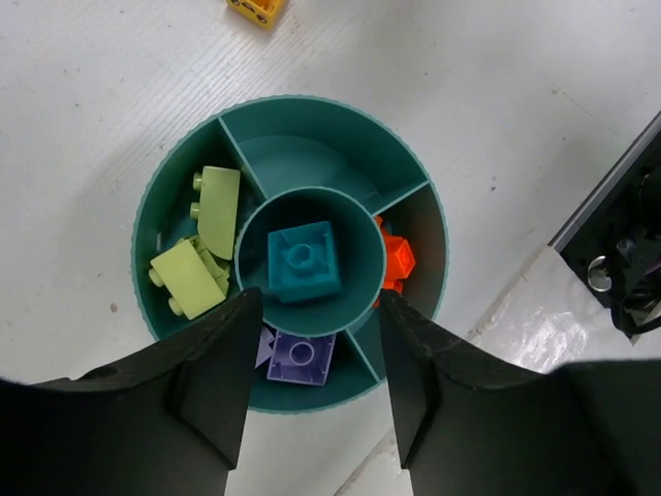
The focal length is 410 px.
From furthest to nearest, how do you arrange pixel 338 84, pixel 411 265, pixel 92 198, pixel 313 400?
pixel 338 84 > pixel 92 198 > pixel 411 265 > pixel 313 400

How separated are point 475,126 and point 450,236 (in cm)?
8.6

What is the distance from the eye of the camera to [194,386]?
8.5cm

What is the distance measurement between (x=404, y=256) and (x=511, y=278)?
149 mm

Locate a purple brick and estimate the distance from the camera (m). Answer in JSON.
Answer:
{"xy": [301, 358], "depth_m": 0.213}

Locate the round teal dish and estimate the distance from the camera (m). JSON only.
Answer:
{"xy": [300, 145], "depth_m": 0.250}

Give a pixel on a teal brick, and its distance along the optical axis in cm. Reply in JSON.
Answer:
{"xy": [303, 260], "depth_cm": 17.9}

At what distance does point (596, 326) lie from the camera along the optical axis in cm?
34.3

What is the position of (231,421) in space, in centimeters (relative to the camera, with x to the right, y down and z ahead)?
(-2.9, 4.8, 11.6)

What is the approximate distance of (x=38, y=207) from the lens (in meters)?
0.243

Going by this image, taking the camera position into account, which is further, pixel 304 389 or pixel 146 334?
pixel 146 334

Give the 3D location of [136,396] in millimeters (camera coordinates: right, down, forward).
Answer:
(-30, 22, 62)

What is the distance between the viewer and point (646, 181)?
32.6cm

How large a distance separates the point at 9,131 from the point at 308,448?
0.921ft

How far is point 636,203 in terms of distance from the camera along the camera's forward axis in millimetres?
331

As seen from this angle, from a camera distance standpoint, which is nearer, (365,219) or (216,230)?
(365,219)

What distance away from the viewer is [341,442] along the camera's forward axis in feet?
0.975

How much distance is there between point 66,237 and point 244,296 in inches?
6.95

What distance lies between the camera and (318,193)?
166 millimetres

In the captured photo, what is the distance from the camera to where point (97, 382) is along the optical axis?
0.216ft
